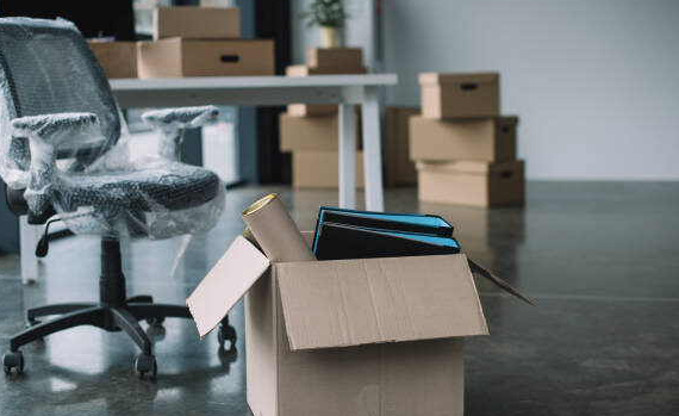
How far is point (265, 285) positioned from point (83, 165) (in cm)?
104

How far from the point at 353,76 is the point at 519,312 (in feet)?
2.90

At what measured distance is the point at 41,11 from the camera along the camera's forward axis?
8.36 feet

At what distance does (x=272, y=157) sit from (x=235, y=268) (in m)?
4.92

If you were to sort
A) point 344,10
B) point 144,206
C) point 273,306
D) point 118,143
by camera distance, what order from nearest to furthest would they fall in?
point 273,306
point 144,206
point 118,143
point 344,10

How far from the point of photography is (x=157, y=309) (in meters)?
2.20

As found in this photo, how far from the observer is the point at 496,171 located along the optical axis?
496 cm

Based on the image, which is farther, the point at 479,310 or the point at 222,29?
the point at 222,29

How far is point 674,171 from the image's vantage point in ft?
21.0

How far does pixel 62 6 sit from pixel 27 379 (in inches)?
49.4

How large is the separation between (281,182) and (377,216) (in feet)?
15.9

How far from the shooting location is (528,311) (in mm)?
2469

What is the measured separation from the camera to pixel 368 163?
2720 mm

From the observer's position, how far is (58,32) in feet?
7.61

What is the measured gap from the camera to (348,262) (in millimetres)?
1406

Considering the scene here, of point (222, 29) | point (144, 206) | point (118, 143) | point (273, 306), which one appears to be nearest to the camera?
point (273, 306)

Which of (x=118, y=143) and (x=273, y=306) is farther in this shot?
(x=118, y=143)

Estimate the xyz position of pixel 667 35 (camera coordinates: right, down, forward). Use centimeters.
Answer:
(248, -131, 634)

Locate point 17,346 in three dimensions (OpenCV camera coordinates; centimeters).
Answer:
(-76, 33, 198)

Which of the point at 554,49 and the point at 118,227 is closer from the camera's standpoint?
the point at 118,227

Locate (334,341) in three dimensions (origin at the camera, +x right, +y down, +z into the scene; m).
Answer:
(-0.01, 0.21, 1.33)

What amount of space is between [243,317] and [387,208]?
2.51m

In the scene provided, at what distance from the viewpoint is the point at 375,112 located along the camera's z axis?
2710 millimetres
